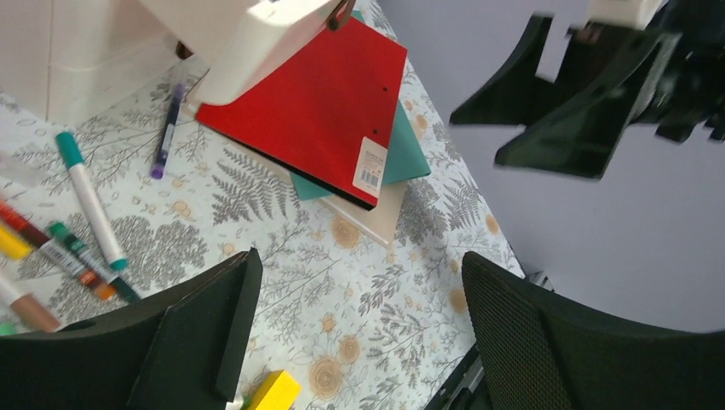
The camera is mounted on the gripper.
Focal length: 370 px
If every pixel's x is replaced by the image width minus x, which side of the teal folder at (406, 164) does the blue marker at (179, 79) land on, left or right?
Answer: right
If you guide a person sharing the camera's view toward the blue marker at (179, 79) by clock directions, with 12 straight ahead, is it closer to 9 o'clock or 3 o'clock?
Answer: 9 o'clock
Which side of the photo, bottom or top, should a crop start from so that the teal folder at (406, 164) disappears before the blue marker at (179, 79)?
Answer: bottom
